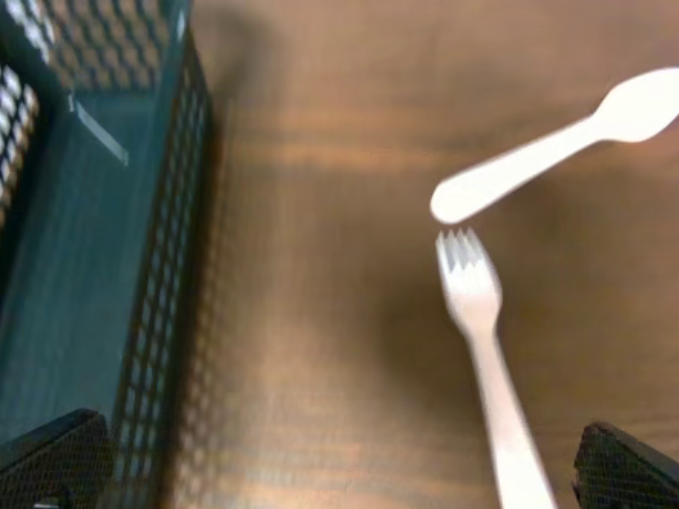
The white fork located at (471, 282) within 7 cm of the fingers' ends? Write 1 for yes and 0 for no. 0
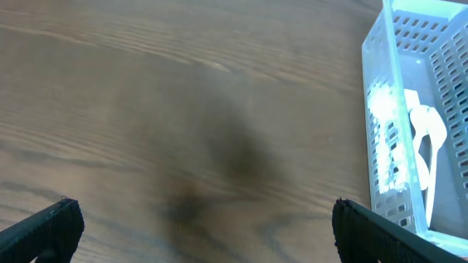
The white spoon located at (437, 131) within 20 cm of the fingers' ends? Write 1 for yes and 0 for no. 0
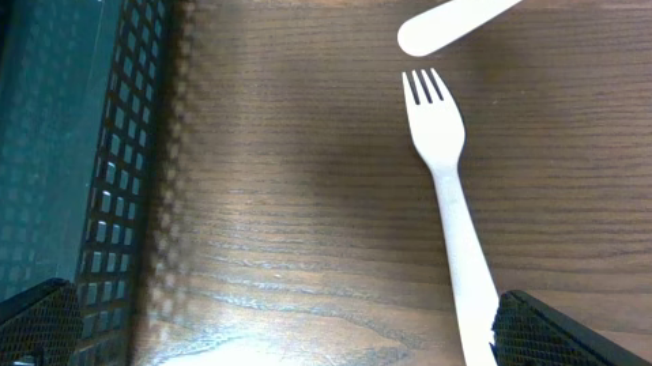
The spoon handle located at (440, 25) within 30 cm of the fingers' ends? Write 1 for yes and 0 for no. 1
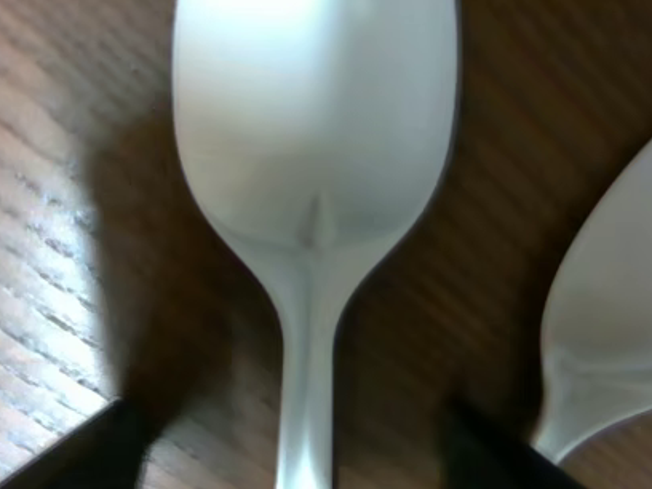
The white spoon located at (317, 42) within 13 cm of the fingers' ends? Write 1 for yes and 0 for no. 1
